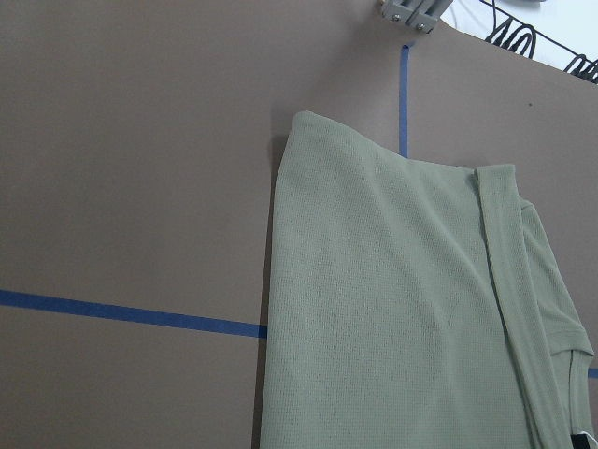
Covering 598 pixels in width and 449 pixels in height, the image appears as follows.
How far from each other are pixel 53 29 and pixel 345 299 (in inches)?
13.40

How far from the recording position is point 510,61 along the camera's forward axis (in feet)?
1.866

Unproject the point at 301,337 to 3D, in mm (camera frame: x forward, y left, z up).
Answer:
(353, -1, -89)

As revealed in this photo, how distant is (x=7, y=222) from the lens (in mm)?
311

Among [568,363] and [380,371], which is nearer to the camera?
[380,371]

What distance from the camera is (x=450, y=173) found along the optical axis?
46.7cm

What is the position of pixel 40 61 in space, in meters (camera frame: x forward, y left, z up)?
(0.356, 0.213, 0.137)

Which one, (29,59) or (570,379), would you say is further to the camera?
(570,379)

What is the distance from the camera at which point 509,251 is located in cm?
45.5

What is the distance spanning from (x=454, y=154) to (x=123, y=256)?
1.172ft

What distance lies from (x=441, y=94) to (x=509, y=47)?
0.858 ft

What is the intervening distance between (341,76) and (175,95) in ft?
0.582

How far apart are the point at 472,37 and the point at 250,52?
306 millimetres

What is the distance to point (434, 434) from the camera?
1.200 feet

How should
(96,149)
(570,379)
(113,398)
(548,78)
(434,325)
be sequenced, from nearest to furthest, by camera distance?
(113,398)
(96,149)
(434,325)
(570,379)
(548,78)

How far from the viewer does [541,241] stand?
47.6cm

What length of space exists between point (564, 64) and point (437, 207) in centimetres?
50.3

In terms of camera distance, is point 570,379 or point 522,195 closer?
point 570,379

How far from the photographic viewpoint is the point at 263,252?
0.369 m

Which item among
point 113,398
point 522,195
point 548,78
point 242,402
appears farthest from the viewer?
point 548,78

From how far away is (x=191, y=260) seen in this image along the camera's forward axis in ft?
1.136

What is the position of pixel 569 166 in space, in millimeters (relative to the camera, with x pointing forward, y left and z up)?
(544, -339, 75)

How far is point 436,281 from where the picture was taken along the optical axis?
0.417 metres
